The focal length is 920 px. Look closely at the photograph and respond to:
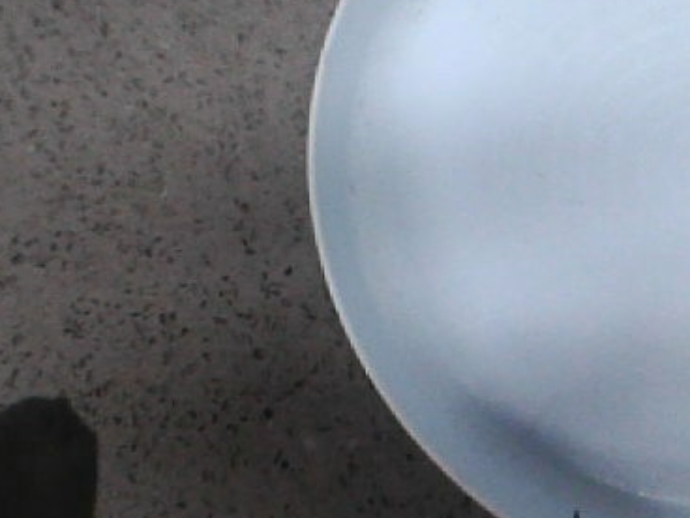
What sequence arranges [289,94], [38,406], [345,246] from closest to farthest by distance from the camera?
[38,406] → [345,246] → [289,94]

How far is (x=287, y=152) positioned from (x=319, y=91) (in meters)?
0.02

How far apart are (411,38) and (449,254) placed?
0.165 feet

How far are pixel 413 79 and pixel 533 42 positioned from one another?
0.100 ft

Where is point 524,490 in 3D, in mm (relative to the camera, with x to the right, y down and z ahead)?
(36, 47, 185)

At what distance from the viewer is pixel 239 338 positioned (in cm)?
20.7

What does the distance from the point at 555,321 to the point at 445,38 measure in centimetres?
7.1

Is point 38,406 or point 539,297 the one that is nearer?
point 38,406

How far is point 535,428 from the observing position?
0.652 ft

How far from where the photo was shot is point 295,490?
200 mm

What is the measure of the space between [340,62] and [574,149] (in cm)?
5.8

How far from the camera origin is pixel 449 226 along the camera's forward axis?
0.21m

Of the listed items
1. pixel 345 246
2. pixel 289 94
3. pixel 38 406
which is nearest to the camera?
pixel 38 406

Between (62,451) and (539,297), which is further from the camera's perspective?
(539,297)

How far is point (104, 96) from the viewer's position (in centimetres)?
22.0

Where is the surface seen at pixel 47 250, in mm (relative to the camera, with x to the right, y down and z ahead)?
(-67, -2, 214)

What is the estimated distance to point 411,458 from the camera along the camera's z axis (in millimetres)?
200

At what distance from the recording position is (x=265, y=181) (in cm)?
21.4

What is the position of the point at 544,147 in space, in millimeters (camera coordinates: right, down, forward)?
(46, -26, 210)

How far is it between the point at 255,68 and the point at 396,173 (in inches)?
1.66

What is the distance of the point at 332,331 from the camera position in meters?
0.21

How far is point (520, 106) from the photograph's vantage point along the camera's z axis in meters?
0.21
